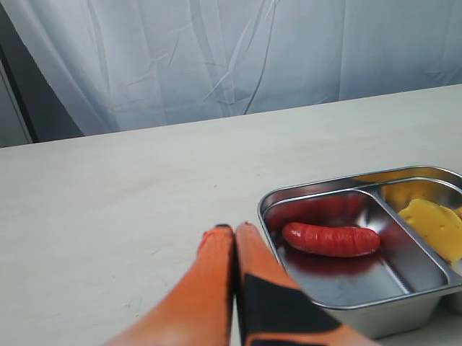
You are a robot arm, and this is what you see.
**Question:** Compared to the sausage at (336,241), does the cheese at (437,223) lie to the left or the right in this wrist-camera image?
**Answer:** Right

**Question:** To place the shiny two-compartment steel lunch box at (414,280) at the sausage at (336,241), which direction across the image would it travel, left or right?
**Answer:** Left

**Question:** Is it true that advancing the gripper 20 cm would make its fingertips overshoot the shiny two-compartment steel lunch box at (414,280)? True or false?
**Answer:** True

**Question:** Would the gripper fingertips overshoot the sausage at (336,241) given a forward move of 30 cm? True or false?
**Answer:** True

